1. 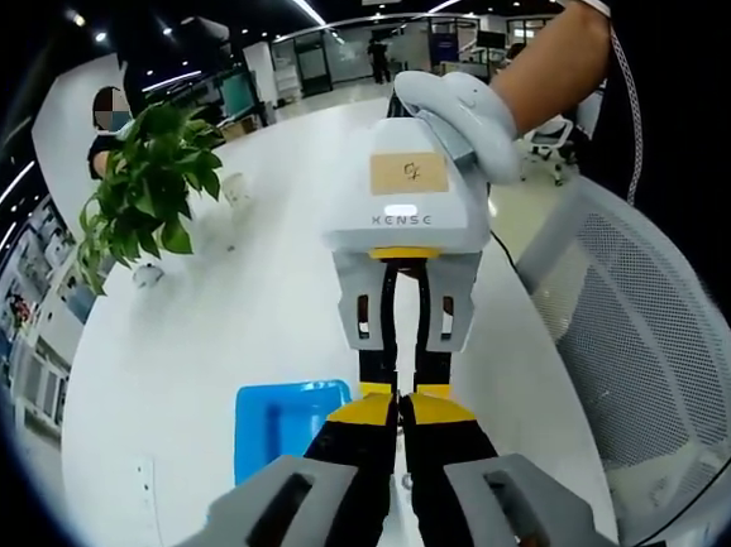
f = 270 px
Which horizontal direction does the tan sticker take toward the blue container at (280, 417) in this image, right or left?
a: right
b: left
b

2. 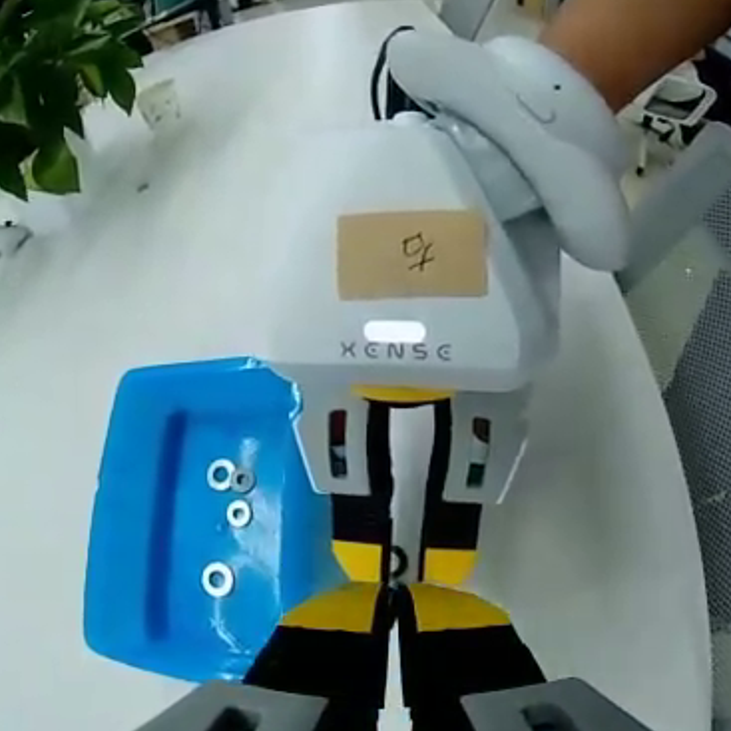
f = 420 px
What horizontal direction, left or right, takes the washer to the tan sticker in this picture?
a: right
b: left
a

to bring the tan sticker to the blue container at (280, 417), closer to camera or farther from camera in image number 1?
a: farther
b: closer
a

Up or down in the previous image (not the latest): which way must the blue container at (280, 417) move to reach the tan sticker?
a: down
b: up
b

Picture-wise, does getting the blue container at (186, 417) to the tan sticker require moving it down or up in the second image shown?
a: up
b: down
a

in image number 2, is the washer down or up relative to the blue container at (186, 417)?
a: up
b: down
b

